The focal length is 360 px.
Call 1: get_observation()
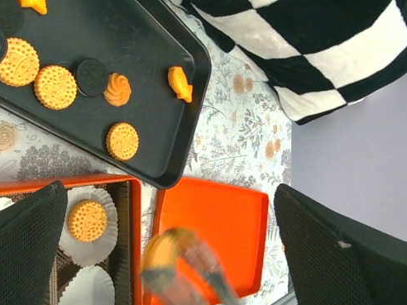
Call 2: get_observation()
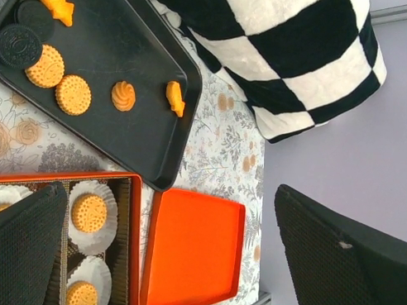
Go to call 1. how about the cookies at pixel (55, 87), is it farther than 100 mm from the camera yes
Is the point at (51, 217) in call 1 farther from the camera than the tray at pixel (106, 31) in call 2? no
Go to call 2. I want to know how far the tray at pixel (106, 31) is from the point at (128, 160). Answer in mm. 184 mm
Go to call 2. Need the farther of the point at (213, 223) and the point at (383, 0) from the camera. the point at (383, 0)
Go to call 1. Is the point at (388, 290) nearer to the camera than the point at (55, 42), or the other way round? the point at (388, 290)
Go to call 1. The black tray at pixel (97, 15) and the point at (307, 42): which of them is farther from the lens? the point at (307, 42)
